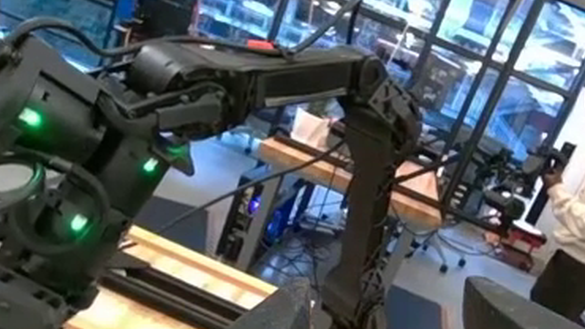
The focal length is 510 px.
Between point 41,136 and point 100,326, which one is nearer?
point 41,136

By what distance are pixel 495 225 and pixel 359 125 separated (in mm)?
1710

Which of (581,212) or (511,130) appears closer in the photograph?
(581,212)

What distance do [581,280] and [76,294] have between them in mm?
2014

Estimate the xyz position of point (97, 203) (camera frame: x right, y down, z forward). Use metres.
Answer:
(-0.135, 0.028, 0.369)

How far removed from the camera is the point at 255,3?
190.23 inches

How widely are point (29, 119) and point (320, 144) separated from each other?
1.919m

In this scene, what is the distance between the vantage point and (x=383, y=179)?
0.579 metres

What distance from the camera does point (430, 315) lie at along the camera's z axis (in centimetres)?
305.7

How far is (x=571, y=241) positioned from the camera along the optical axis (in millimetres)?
1905

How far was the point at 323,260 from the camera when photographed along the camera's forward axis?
2.831 meters

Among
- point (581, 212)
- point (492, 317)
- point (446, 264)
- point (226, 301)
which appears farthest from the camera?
point (446, 264)

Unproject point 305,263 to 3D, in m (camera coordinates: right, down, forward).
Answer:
(0.078, 0.543, 2.772)

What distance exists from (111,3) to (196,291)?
190.81 inches

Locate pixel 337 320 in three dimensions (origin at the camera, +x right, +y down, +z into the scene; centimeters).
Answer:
(6.2, 21.3, 68.2)

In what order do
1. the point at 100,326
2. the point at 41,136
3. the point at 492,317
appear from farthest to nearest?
1. the point at 100,326
2. the point at 41,136
3. the point at 492,317

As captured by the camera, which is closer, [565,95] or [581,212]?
[581,212]

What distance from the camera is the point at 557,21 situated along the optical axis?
15.779 ft

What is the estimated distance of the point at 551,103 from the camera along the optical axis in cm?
486.4

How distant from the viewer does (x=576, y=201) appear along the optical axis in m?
1.872

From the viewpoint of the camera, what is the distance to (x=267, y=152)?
82.21 inches

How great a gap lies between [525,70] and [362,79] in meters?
4.994

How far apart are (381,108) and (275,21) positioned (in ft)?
14.534
